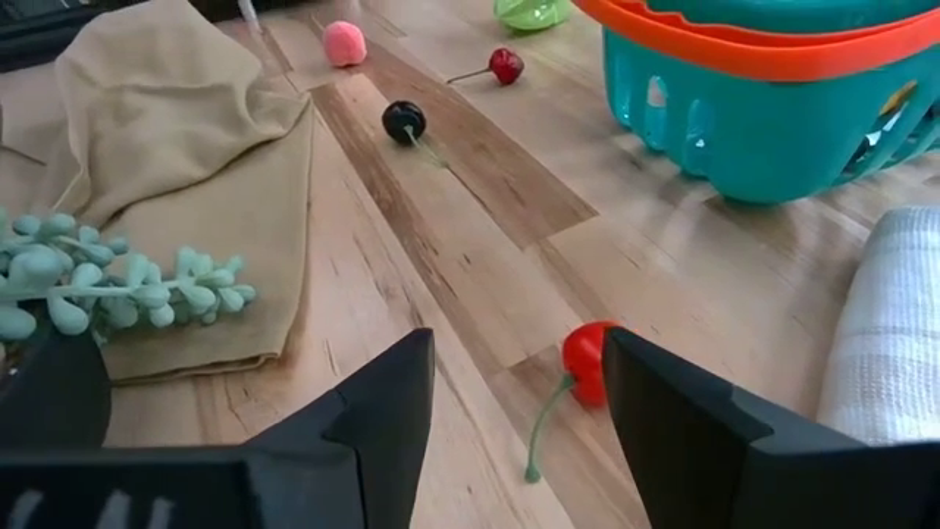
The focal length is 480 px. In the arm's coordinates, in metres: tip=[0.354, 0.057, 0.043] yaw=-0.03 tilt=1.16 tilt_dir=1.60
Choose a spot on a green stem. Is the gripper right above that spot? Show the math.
Green stem: at (547, 410)
Spot straight below the gripper: (534, 452)
Gap right in the image ≈ 0.005 m
Gap up in the image ≈ 0.014 m
Image right, in the arm's axes = (cos(yaw), sin(yaw)) = (cos(-0.03), sin(-0.03)) = (1.000, -0.030)
Image up, in the arm's axes = (-sin(yaw), cos(yaw)) = (0.030, 1.000)
Move = gap right · image right + gap up · image up = 0.005 · (1.000, -0.030) + 0.014 · (0.030, 1.000) = (0.005, 0.014) m
New position = tip + move = (0.354, 0.057) + (0.005, 0.014) = (0.359, 0.071) m
Distance to move = √(0.005² + 0.014²) = 0.015 m
Lined up (within 0.02 m)? 0.015 < 0.02, so yes
